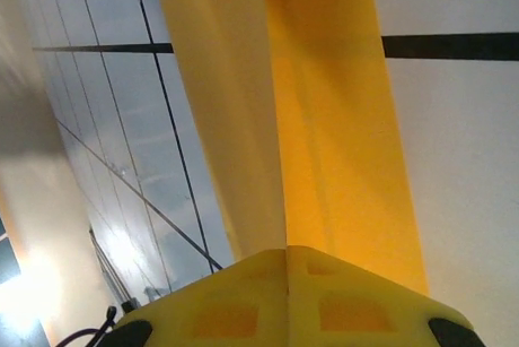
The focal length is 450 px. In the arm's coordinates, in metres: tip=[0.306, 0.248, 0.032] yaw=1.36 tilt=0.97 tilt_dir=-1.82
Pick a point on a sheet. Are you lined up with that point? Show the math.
Sheet: pixel (310, 58)
Spot straight below the gripper: (351, 237)
Gap right in the image ≈ -0.014 m
Gap up in the image ≈ 0.040 m
Image right, in the arm's axes = (cos(yaw), sin(yaw)) = (cos(1.36), sin(1.36)) = (0.209, 0.978)
Image up, in the arm's axes = (-sin(yaw), cos(yaw)) = (-0.978, 0.209)
Move = gap right * image right + gap up * image up = -0.014 * (0.209, 0.978) + 0.040 * (-0.978, 0.209) = (-0.042, -0.005) m
Target = tip + move = (0.306, 0.248) + (-0.042, -0.005) = (0.264, 0.243) m
Length of the move = sqrt((-0.042)^2 + (-0.005)^2) = 0.042 m
Lined up (within 0.02 m)? 0.042 >= 0.02, so no
